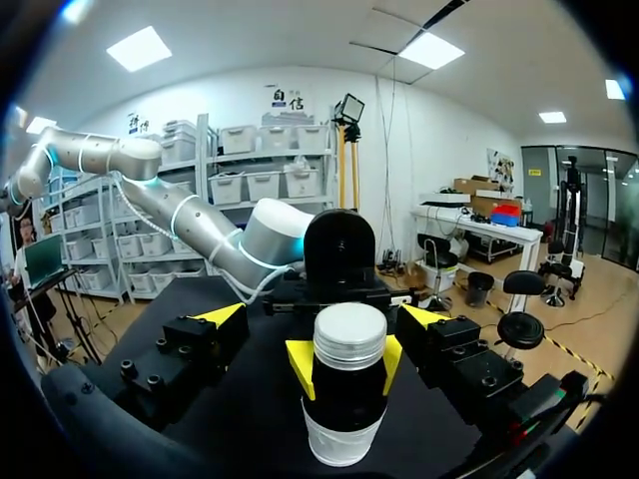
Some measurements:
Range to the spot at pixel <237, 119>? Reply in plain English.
The depth of the spot at pixel <237, 119> is 1.94 meters.
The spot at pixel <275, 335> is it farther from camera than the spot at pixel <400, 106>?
No.
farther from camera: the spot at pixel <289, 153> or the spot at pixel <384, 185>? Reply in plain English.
Of the spot at pixel <289, 153> and the spot at pixel <384, 185>, the one sitting further away is the spot at pixel <384, 185>.
